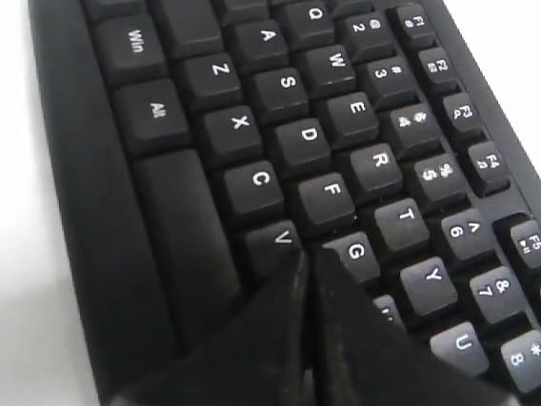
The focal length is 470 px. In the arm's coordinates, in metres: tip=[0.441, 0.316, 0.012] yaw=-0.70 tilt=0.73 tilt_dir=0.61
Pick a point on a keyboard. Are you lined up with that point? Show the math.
Keyboard: at (246, 116)
Going straight down, the gripper lands at: (304, 309)
Gap right in the picture ≈ -0.018 m
Gap up in the picture ≈ 0.055 m
Picture right, in the arm's axes = (cos(yaw), sin(yaw)) = (cos(-0.70), sin(-0.70)) = (0.765, -0.644)
Picture up, in the arm's axes = (-sin(yaw), cos(yaw)) = (0.644, 0.765)
Move = gap right · picture right + gap up · picture up = -0.018 · (0.765, -0.644) + 0.055 · (0.644, 0.765) = (0.022, 0.054) m
New position = tip + move = (0.441, 0.316) + (0.022, 0.054) = (0.463, 0.370) m
Distance to move = √(0.022² + 0.054²) = 0.058 m
Lined up (within 0.02 m)? 0.058 ≥ 0.02, so no
